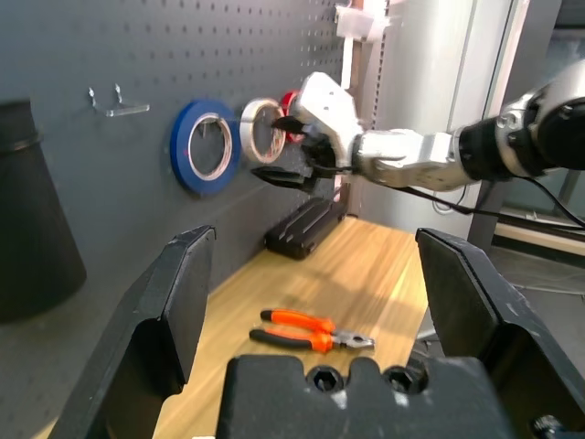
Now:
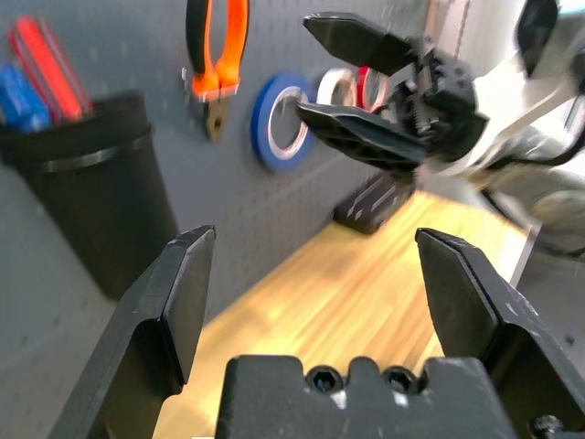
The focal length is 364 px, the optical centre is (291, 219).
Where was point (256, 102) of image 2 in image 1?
[174, 126]
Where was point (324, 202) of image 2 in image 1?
[253, 228]
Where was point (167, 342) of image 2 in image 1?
on the gripper
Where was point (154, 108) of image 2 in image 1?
[59, 125]
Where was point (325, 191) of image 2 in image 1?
[255, 217]
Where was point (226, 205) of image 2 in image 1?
[145, 228]
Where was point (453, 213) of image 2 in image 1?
[380, 234]
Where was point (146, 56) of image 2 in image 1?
[48, 72]
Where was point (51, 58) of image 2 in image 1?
out of view
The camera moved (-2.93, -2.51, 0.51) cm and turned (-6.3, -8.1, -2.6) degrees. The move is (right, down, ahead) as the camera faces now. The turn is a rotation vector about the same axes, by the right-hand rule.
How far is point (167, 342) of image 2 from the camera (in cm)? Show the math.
Same point in image 1: it moves with the camera, so can't triangulate
Depth by eye: about 8.5 cm
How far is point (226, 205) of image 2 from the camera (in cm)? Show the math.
Same point in image 1: (145, 228)
Lens distortion: small
Corrected for the turn = (145, 228) rotated by (6.3, 8.1, 2.6) degrees = (202, 183)
Parallax in x = 202 - 226 = -24 px
Pixels from centre = 202 - 291 = -89 px
Depth = (focal length * move right - pixels from centre * move ahead) / parallax = (364 * (-2.93) - (-89) * 0.51) / (-24) = (-1066.52 - (-45.39)) / (-24) = -1021.13 / (-24) = 42.5 cm
